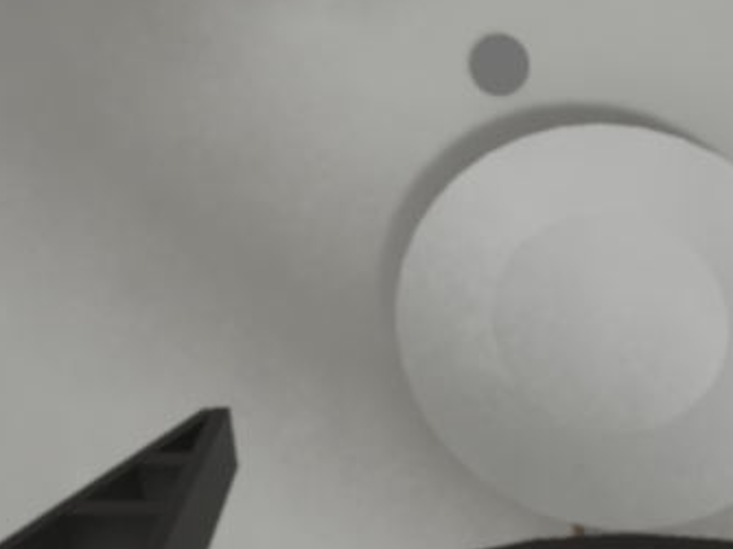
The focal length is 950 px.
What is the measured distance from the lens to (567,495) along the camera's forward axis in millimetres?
393

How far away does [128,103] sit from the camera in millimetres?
428

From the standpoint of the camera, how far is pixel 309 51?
389 millimetres

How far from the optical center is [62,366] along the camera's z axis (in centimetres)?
48.9

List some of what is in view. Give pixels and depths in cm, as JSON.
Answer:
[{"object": "plate", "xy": [613, 326], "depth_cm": 37.4}, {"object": "coin", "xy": [499, 64], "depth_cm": 35.9}]

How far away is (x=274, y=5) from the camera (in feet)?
1.272

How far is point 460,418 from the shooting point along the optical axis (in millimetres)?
401

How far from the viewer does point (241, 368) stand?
17.77 inches

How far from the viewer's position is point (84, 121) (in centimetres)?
43.9
